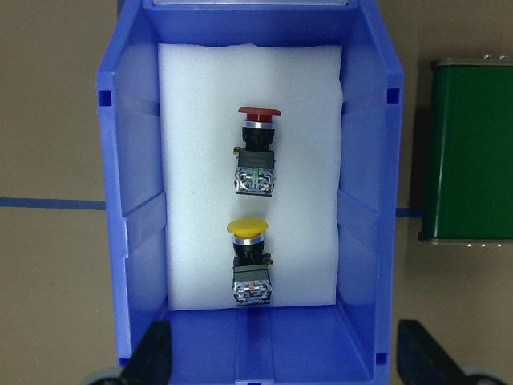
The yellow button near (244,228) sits nineteen centimetres from the gripper's fingertips.
